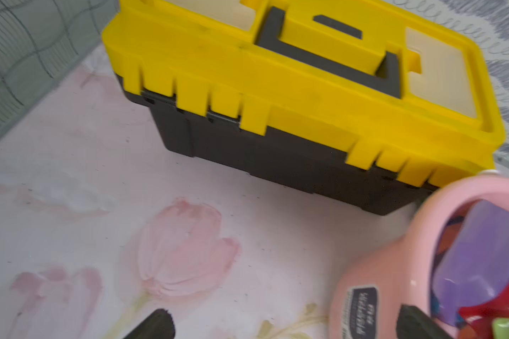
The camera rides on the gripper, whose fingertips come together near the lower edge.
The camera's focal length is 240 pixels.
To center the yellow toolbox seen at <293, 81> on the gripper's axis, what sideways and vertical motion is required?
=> Move the gripper 6 millimetres to the right and 72 millimetres up.
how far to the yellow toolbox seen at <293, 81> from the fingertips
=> The gap is 154 millimetres.
